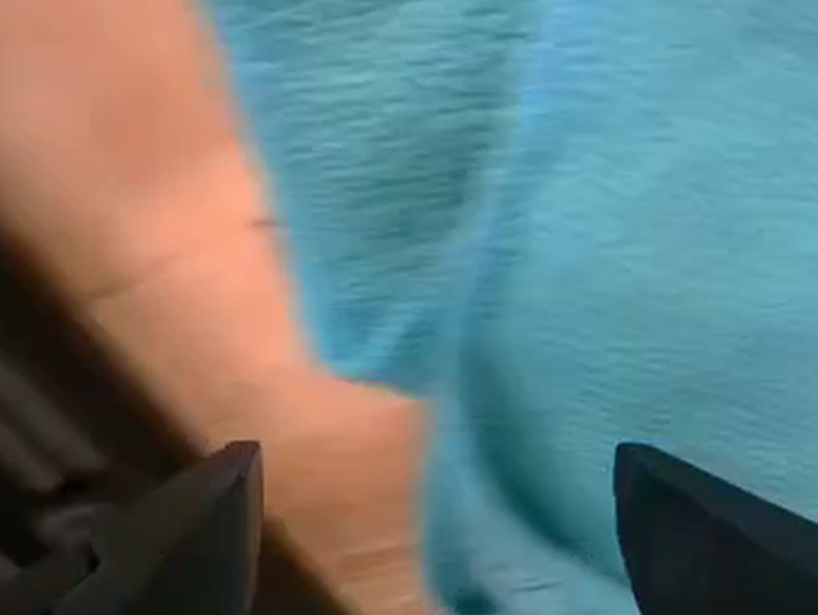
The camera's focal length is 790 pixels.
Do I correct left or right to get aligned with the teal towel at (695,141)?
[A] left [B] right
B
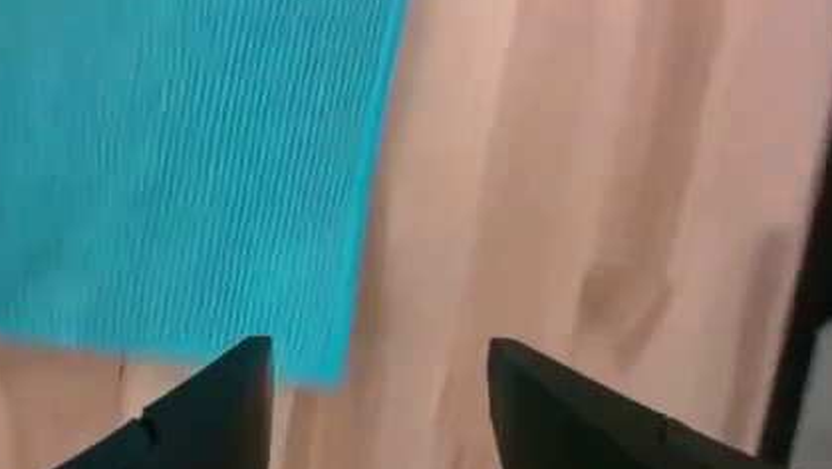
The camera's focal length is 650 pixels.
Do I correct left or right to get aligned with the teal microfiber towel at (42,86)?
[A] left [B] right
A
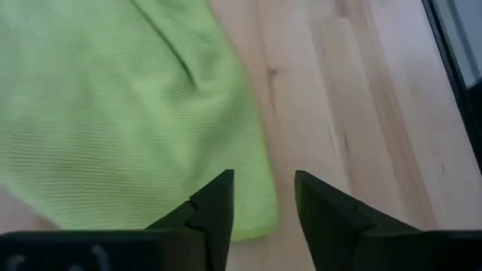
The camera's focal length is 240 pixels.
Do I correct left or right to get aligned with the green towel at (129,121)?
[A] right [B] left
B
